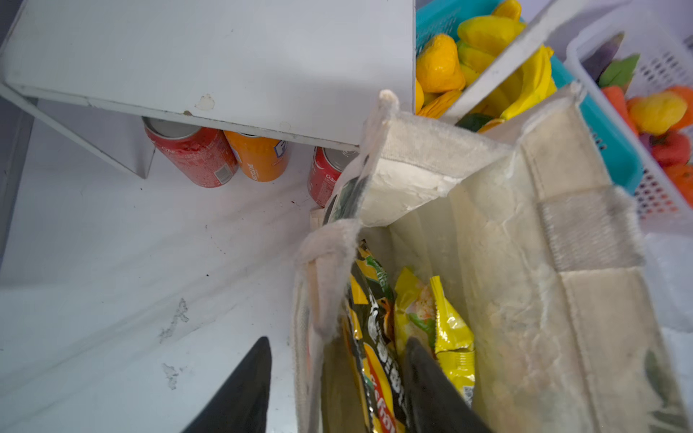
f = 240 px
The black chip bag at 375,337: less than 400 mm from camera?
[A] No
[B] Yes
B
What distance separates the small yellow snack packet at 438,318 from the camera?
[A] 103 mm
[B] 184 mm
B
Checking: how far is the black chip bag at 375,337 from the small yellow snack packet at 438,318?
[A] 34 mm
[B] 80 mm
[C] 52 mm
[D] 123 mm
C
